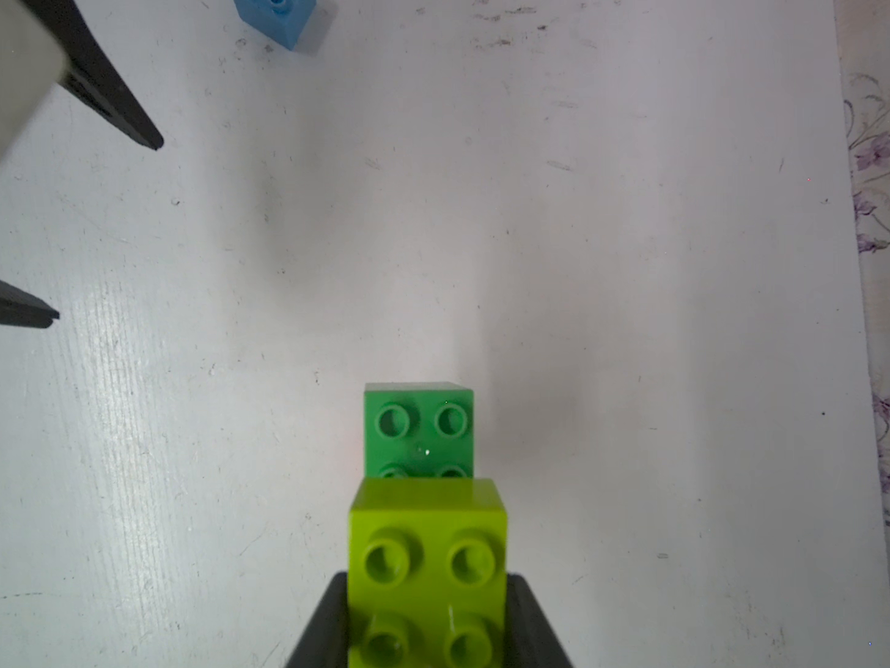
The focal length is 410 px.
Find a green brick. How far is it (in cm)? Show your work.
Position in the image: (428, 528)
Edges: (348, 606), (504, 606)
Size in pixels = 504 - 348 = 156 px
Actual size ≈ 3.0 cm
Depth = focal length × actual size / size in pixels = 410 × 3.0 / 156 = 7.9 cm
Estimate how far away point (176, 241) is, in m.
0.232
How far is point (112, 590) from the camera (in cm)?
22.9
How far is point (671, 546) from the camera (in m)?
0.285
